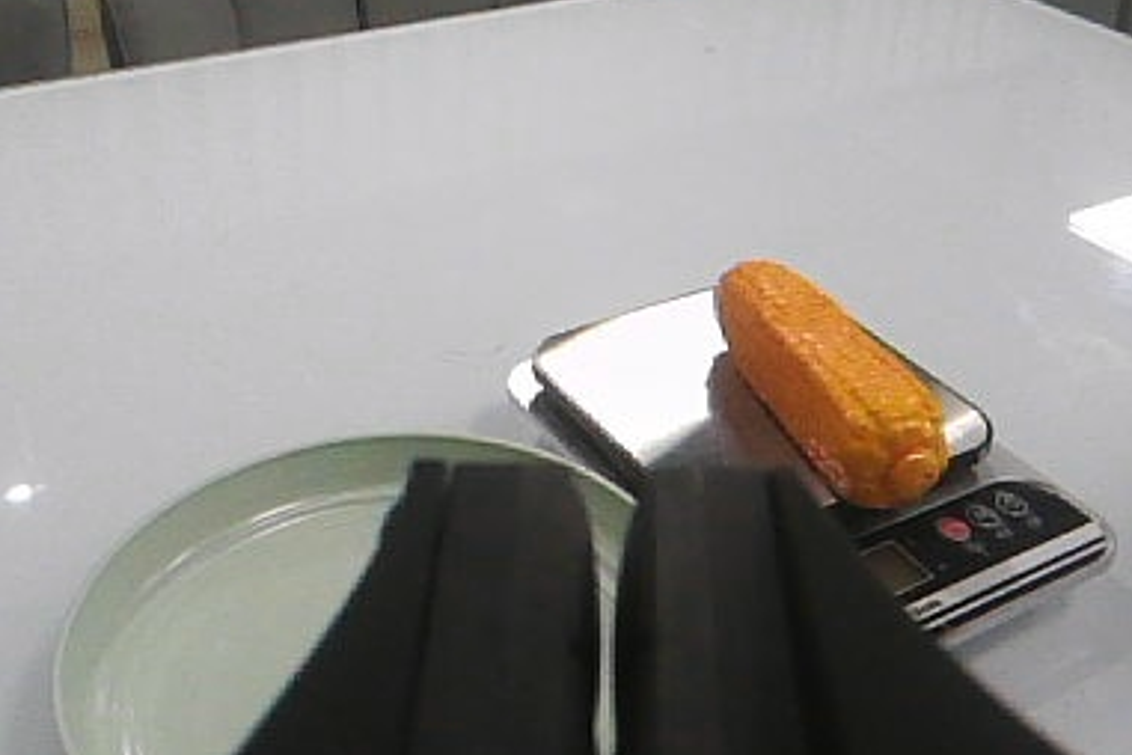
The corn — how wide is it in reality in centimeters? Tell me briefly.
The estimated width of the corn is 4.4 cm.

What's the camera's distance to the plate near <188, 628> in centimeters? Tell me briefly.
The z-distance from the camera to the plate near <188, 628> is 46.8 cm.

